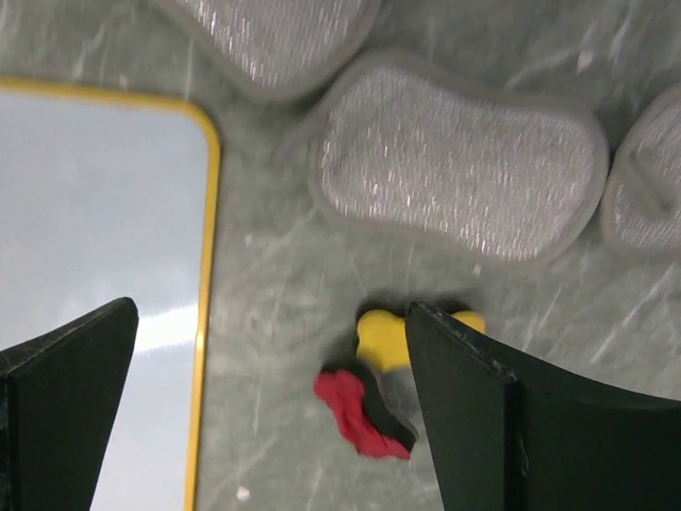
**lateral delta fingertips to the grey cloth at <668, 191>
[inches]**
7.9 in right

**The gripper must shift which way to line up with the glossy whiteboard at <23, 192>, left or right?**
left

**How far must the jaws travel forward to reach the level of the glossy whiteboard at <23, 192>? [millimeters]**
113 mm

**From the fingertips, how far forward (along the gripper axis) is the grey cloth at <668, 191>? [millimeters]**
95 mm

